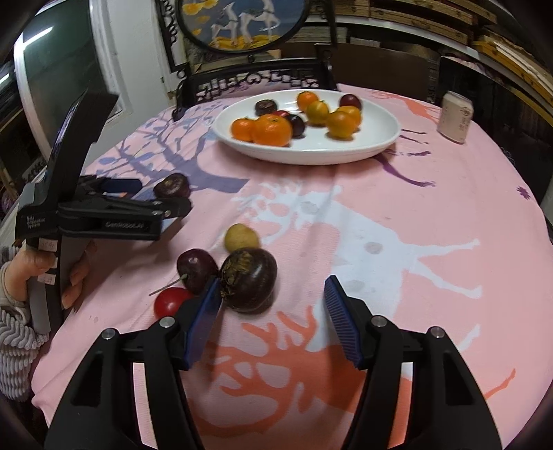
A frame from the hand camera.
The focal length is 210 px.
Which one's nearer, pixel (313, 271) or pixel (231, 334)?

Pixel (231, 334)

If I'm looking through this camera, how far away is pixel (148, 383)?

1.6 inches

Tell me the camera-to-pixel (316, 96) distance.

11.9 inches

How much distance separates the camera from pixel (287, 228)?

6.7 inches

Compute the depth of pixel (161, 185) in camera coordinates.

7.8 inches

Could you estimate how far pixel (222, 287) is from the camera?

4.5 inches

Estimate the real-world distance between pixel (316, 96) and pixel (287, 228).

10.3 inches

